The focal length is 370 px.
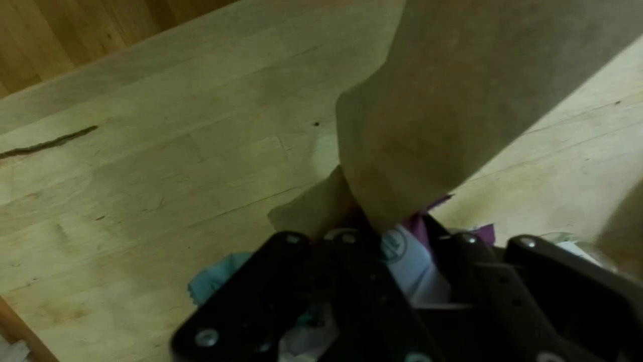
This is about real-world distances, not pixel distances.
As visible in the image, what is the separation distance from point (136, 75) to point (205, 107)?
50 mm

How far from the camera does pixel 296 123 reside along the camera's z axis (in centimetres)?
27.4

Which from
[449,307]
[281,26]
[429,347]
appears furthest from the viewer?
[281,26]

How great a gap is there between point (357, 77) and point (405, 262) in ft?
0.57

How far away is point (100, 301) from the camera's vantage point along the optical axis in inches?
12.81

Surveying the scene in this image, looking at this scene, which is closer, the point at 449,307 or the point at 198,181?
the point at 449,307

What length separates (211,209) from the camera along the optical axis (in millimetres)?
297

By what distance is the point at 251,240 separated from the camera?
310mm

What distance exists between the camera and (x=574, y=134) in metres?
0.29

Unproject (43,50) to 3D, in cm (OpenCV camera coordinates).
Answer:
(-74.2, -35.1, 97.7)

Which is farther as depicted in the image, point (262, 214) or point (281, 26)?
point (262, 214)

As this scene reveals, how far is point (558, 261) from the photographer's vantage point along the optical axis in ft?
0.37

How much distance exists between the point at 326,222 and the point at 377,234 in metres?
0.02

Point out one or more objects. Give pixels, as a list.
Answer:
- brown paper (441, 100)

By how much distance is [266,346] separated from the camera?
90 millimetres

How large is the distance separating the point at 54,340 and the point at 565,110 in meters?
0.48

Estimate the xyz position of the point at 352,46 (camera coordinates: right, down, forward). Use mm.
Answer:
(20, -95, 255)

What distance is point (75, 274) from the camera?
1.028ft
